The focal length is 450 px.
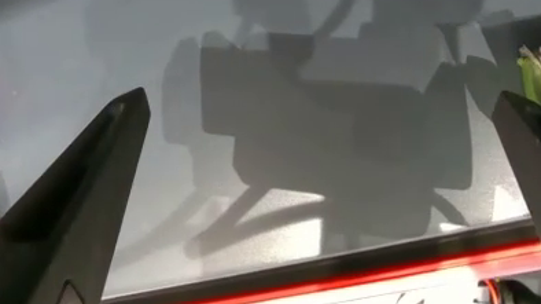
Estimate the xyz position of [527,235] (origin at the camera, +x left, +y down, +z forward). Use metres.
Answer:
(-0.093, 0.030, 0.159)

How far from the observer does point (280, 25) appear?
0.562 feet

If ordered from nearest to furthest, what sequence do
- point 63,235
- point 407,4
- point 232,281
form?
1. point 63,235
2. point 407,4
3. point 232,281

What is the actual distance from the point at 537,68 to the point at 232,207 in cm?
12.0

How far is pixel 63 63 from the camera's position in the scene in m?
0.197

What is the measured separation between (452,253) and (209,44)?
123 millimetres

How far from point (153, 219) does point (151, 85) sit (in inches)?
2.19

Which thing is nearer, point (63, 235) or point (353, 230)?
point (63, 235)

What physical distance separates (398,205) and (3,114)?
17.7 cm

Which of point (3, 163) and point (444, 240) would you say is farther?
point (3, 163)

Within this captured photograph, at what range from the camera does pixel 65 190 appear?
9.7 centimetres

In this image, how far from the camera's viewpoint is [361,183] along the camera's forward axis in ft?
0.560

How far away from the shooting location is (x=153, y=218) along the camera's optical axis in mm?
193

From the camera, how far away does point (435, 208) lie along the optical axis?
16.4 centimetres

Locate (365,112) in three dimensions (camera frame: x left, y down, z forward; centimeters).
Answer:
(-3.6, -1.5, 16.8)

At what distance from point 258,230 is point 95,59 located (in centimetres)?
10.0

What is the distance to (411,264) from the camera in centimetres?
17.0

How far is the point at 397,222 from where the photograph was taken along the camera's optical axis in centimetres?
16.8

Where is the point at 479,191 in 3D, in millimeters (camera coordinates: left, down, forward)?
(-77, 15, 161)

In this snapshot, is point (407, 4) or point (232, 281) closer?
point (407, 4)

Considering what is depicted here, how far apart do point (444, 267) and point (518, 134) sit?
7.2cm

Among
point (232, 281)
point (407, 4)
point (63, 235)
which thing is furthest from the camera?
point (232, 281)

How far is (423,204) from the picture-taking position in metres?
0.165
